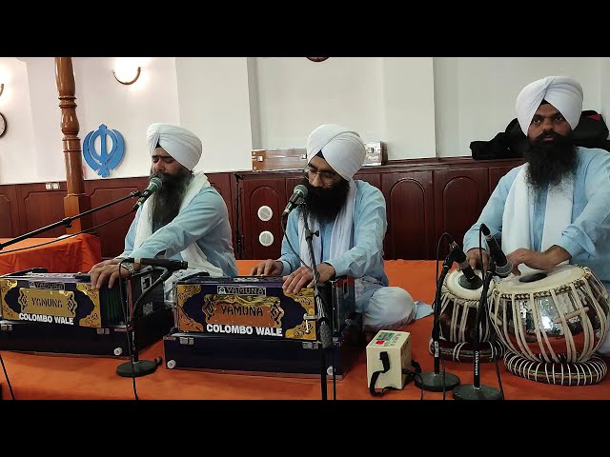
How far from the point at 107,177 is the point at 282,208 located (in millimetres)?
2901

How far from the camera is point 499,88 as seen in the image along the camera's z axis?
5.53 m

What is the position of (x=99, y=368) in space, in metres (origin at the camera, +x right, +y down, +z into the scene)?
(-0.87, 0.60, 2.25)

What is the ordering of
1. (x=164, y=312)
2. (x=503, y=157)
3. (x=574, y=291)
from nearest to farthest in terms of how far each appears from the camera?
1. (x=574, y=291)
2. (x=164, y=312)
3. (x=503, y=157)

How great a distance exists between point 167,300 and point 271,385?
900 mm

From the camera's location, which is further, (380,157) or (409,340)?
(380,157)

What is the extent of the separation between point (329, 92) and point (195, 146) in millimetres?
3387

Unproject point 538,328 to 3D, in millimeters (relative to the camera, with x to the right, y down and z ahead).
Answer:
(802, 346, 1822)

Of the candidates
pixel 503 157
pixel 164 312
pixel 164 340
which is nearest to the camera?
pixel 164 340

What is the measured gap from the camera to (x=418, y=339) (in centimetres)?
250

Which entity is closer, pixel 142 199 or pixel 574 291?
pixel 574 291

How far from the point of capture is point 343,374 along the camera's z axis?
79.7 inches

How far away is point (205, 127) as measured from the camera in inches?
251

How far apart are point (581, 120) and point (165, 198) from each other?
3813 mm

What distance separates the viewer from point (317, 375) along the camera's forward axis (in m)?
2.02

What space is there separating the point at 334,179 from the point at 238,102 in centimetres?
398

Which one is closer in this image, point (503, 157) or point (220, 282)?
point (220, 282)

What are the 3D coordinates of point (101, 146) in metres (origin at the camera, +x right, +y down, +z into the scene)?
(-2.74, -1.11, 7.13)

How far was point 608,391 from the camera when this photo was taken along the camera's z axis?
182 centimetres

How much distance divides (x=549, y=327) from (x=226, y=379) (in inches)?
47.3

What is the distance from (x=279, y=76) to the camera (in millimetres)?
6270

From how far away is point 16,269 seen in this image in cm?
401

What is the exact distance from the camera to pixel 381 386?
192 cm
